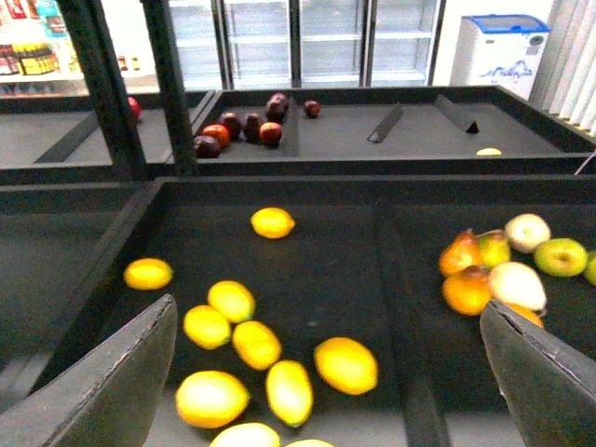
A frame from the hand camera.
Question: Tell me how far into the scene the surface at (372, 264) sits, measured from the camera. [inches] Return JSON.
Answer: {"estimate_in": 29.4}

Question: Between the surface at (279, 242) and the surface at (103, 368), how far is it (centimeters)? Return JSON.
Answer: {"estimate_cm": 74.0}

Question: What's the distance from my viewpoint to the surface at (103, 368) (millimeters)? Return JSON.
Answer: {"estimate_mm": 70}

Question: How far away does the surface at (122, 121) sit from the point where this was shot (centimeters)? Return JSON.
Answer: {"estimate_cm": 85.7}

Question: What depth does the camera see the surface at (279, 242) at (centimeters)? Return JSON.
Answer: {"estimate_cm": 81.1}

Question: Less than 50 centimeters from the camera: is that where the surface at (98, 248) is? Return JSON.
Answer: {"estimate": false}

